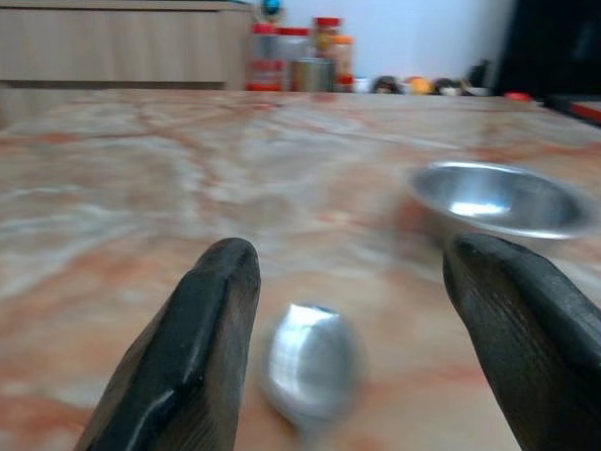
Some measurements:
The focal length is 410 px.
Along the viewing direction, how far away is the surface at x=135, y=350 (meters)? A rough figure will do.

Approx. 0.06 meters.

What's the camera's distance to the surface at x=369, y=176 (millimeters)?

Approx. 391 millimeters.

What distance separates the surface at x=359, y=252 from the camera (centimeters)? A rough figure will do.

Approx. 27 centimeters.

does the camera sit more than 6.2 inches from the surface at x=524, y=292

No.

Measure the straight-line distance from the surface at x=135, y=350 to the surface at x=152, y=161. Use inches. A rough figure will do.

Approx. 15 inches.

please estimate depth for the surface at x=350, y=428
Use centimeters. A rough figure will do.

Approx. 16 centimeters.

